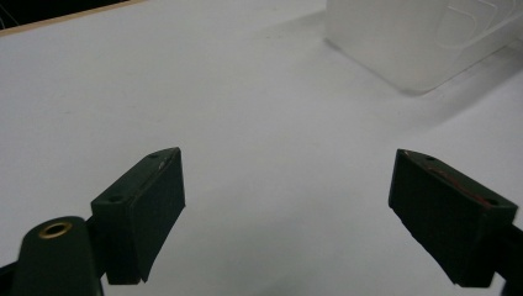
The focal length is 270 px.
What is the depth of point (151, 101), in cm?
23.7
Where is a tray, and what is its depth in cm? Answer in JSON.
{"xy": [420, 42], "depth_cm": 19.9}
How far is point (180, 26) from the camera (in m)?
0.320
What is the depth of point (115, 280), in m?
0.070
